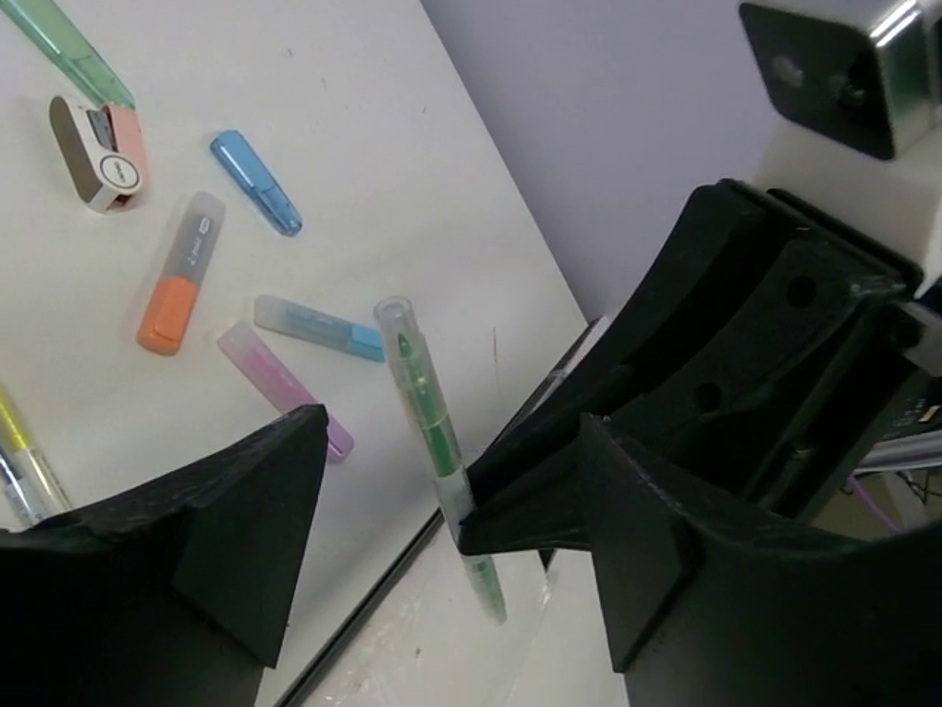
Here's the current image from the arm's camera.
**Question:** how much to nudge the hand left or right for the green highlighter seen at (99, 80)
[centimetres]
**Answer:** Left: 22.7 cm

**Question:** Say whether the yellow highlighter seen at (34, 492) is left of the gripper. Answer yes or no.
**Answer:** Yes

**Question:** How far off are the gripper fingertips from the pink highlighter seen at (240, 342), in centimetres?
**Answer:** Approx. 26.9 cm

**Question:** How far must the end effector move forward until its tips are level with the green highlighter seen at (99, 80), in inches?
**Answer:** Approx. 10.8 in

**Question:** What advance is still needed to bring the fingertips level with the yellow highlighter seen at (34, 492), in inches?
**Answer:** Approx. 1.6 in

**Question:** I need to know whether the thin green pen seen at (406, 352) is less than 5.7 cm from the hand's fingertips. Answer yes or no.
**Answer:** Yes

